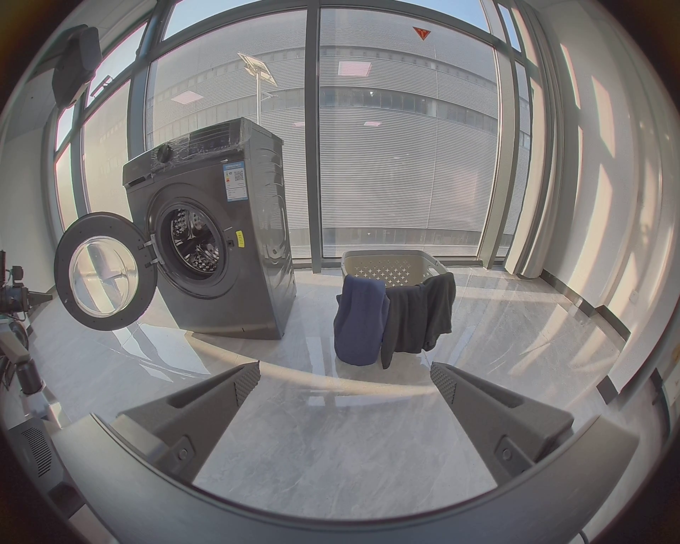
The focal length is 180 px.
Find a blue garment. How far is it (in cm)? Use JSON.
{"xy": [360, 322], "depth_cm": 57.0}
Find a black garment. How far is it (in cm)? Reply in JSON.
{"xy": [419, 316], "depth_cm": 58.2}
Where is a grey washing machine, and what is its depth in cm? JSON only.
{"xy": [206, 237], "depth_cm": 66.2}
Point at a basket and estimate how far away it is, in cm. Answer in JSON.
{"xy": [397, 267], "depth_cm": 81.4}
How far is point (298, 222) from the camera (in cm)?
129.3
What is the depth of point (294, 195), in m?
1.195
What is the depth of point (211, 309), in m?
0.679
